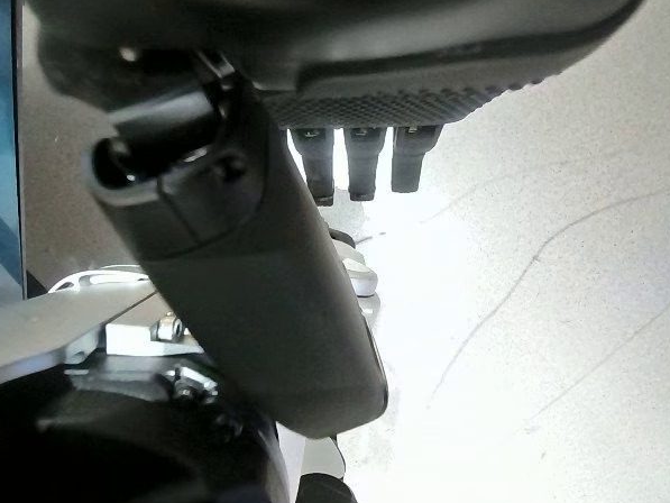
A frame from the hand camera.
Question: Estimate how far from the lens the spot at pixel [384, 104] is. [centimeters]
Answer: Depth: 7.2 cm.

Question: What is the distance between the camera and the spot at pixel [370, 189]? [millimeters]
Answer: Looks like 163 mm.

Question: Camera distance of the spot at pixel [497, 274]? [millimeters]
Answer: Estimated at 621 mm.

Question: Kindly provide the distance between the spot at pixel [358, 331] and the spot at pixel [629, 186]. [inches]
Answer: They're about 28.7 in apart.

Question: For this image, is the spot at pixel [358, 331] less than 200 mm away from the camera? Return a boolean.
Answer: True

